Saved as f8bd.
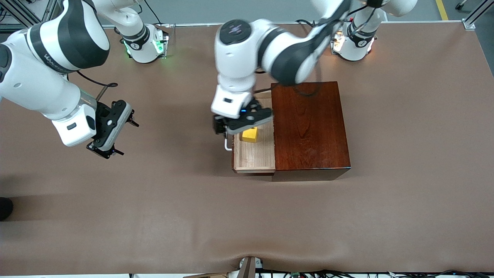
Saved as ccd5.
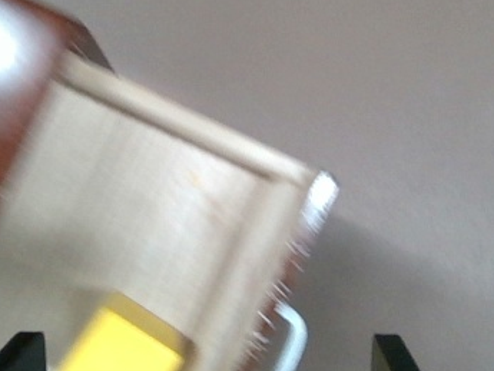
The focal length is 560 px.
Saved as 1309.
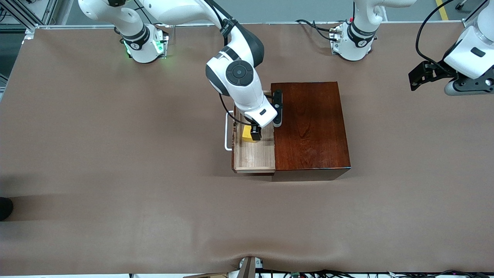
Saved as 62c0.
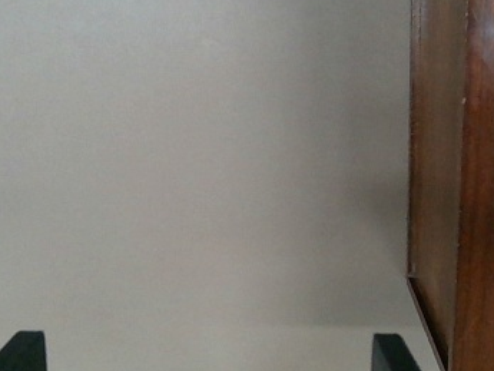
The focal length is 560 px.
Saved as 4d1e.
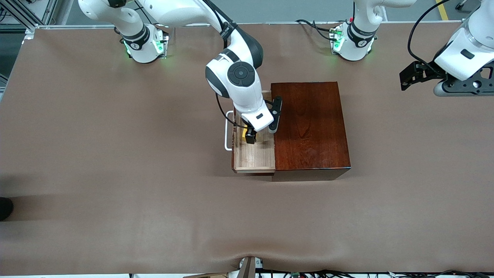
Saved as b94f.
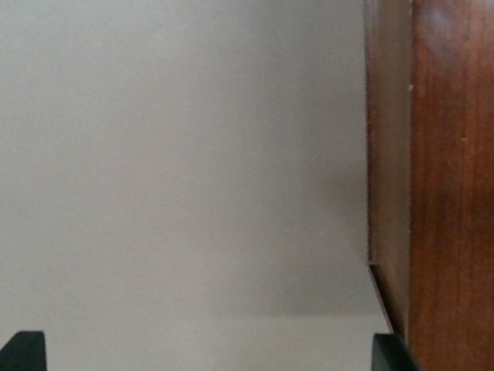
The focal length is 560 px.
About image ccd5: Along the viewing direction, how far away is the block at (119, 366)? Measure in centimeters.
about 31.0 centimetres
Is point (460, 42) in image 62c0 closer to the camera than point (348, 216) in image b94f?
yep
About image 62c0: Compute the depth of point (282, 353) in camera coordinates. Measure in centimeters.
about 68.2 centimetres
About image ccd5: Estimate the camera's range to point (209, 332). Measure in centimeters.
about 33.8 centimetres
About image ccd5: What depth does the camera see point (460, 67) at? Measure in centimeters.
about 50.7 centimetres
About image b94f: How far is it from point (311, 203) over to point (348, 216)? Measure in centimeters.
about 4.5 centimetres
